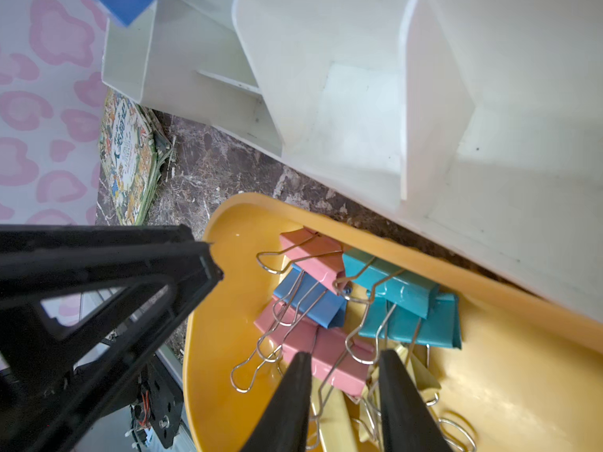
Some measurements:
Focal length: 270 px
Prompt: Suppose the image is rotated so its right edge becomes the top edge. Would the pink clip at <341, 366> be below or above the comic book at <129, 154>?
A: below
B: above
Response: B

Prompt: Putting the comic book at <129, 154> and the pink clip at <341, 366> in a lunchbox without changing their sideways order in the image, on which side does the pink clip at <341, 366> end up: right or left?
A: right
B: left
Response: A

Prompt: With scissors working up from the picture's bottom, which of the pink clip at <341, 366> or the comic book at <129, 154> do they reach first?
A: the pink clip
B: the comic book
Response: A

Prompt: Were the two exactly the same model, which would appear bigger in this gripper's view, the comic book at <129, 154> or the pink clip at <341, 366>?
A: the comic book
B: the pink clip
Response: B

